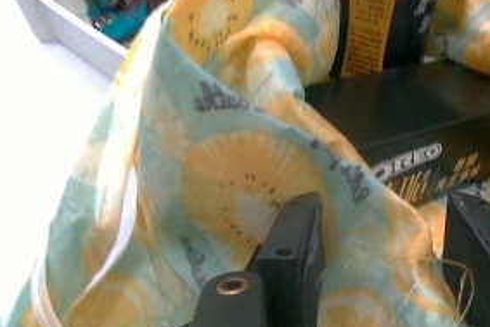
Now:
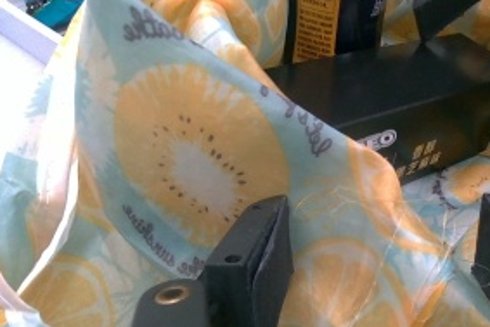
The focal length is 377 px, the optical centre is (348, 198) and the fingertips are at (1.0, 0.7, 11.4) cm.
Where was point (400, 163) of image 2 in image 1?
[442, 175]
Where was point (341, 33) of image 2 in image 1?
[390, 48]
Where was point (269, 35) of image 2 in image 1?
[319, 62]
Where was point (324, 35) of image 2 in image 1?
[373, 50]
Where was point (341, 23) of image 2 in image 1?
[391, 39]
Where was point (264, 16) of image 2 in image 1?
[315, 47]
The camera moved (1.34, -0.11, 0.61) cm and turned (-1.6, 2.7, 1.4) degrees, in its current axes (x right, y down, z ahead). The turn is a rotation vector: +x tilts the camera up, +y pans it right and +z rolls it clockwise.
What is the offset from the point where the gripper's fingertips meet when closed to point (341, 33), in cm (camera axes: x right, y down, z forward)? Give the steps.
Same point in image 1: (390, 48)
Lens distortion: small
Without the rotation = (390, 48) rotated by (1.6, -2.7, -1.4) degrees = (369, 36)
Shift in x = 369 − 341 = 28 px
Pixels from centre = 369 − 348 = 21 px
Depth = (focal length × move right − pixels from centre × move ahead) ÷ shift = (377 × 1.34 − 21 × 0.61) ÷ 28 = (505.18 − 12.81) ÷ 28 = 492.37 ÷ 28 = 17.6 cm
Right of the camera = (x − centre x) × depth ÷ focal length = (341 − 348) × 17.6 ÷ 377 = -0.3 cm
Down from the camera = (y − centre y) × depth ÷ focal length = (33 − 198) × 17.6 ÷ 377 = -7.7 cm
Offset = (right, down, depth) − fingertips = (-0.3, -7.7, 17.6) − (1.0, 0.7, 11.4) = (-1.3, -8.4, 6.2) cm
Between the fingers? no
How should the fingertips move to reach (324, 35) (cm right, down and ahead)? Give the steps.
Same point in image 1: (373, 50)
Lens distortion: small
Without the rotation = (373, 50) rotated by (1.6, -2.7, -1.4) degrees = (352, 38)
Shift in x = 352 − 324 = 28 px
Pixels from centre = 352 − 348 = 4 px
Depth = (focal length × move right − pixels from centre × move ahead) ÷ shift = (377 × 1.34 − 4 × 0.61) ÷ 28 = (505.18 − 2.44) ÷ 28 = 502.74 ÷ 28 = 18.0 cm
Right of the camera = (x − centre x) × depth ÷ focal length = (324 − 348) × 18.0 ÷ 377 = -1.1 cm
Down from the camera = (y − centre y) × depth ÷ focal length = (35 − 198) × 18.0 ÷ 377 = -7.8 cm
Offset = (right, down, depth) − fingertips = (-1.1, -7.8, 18.0) − (1.0, 0.7, 11.4) = (-2.1, -8.5, 6.6) cm
Between the fingers? no
